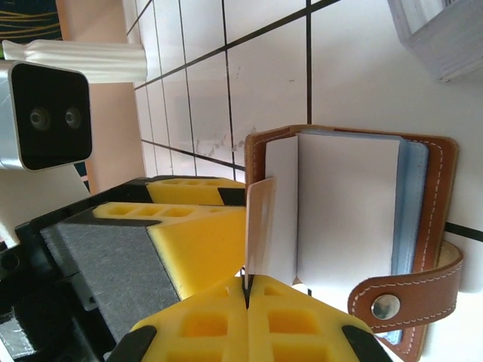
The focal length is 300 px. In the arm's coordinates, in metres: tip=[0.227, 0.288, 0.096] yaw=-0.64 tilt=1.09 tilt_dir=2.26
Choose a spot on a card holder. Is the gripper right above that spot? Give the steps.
Card holder: pixel (419, 296)
Where the gripper would land: (397, 242)
Gap right in the picture ≈ 0.021 m
Gap up in the picture ≈ -0.009 m
Picture right, in the arm's axes = (cos(yaw), sin(yaw)) = (cos(-0.64), sin(-0.64)) = (0.802, -0.597)
Picture up, in the arm's axes = (-sin(yaw), cos(yaw)) = (0.597, 0.802)
Move = gap right × picture right + gap up × picture up = 0.021 × (0.802, -0.597) + (-0.009) × (0.597, 0.802) = (0.011, -0.020) m
Goal = tip + move = (0.227, 0.288) + (0.011, -0.020) = (0.238, 0.268) m
Distance to move = √(0.011² + (-0.020)²) = 0.023 m
Lined up (within 0.02 m)? 0.023 ≥ 0.02, so no
